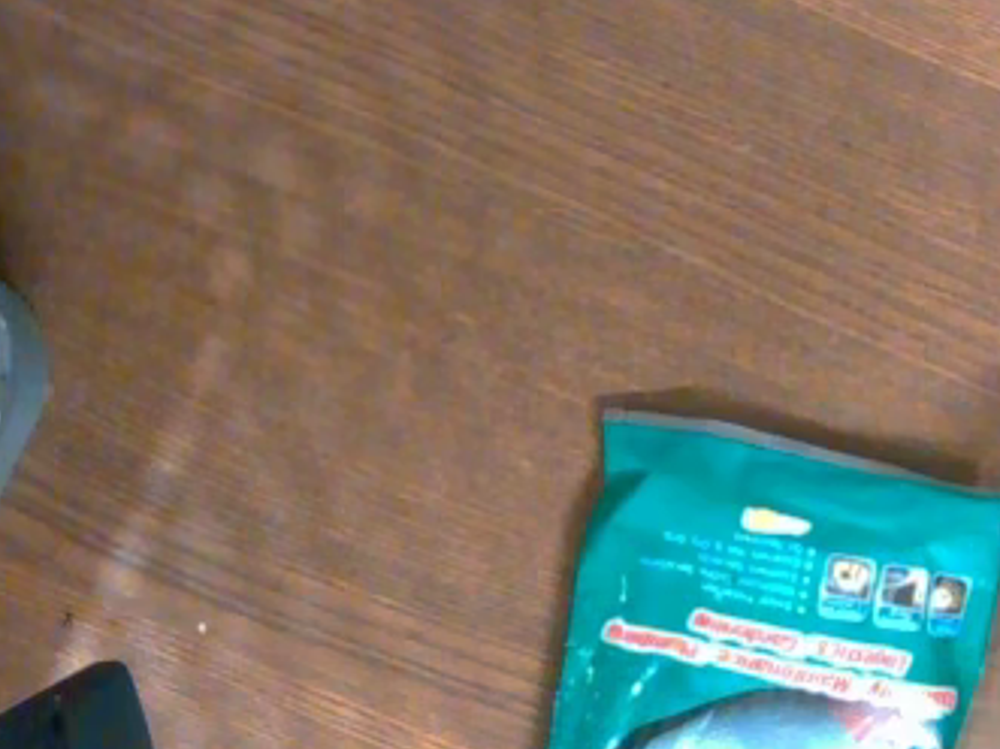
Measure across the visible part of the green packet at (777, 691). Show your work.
True span ≈ 12.8 cm
Edge pixels: (565, 653), (958, 725)
Span in pixels = √((958 - 565)² + (725 - 653)²) = 400 px
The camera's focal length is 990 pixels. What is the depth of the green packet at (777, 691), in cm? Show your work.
Distance from the camera = focal length · true span / span in pixels = 990 · 12.8 / 400 = 31.7 cm
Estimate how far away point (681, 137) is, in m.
0.348
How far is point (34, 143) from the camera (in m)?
0.336
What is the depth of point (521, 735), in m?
0.327
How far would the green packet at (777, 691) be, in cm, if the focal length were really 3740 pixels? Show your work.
Distance from the camera = focal length · true span / span in pixels = 3740 · 12.8 / 400 = 119.7 cm
